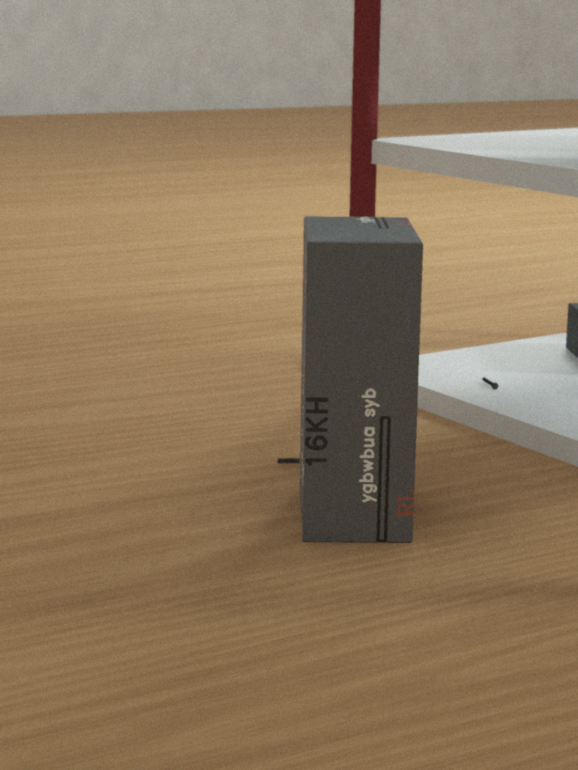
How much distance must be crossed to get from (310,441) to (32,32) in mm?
2985

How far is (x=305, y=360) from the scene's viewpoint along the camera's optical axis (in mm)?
805

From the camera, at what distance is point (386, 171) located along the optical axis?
2.567 m

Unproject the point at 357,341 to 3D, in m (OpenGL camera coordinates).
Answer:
(0.037, 0.023, -0.799)

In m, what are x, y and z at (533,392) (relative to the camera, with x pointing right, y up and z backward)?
(0.177, -0.005, -1.083)

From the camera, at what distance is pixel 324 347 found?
80.0 cm

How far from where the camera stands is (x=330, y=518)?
825 millimetres

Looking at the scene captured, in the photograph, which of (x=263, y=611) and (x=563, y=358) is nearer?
(x=263, y=611)

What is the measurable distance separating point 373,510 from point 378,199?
1438 millimetres

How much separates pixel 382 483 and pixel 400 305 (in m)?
0.099

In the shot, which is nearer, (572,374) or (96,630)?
(96,630)

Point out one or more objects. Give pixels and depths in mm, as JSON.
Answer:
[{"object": "box", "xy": [359, 378], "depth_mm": 805}]

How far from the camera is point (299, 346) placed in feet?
4.229

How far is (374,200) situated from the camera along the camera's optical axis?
1.121 metres

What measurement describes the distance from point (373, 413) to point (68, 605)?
0.636ft

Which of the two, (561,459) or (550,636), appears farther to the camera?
(561,459)

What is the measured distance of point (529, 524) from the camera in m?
0.861

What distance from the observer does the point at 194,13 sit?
3.796 meters
